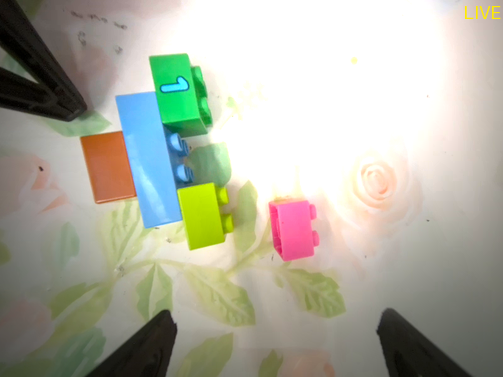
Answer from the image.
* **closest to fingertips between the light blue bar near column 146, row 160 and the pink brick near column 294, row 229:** the pink brick
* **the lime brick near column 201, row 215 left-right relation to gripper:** left
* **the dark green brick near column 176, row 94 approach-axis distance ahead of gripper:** 6.1 centimeters
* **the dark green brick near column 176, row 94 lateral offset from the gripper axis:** 5.4 centimeters to the left
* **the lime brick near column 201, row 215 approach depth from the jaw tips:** 3.7 centimeters
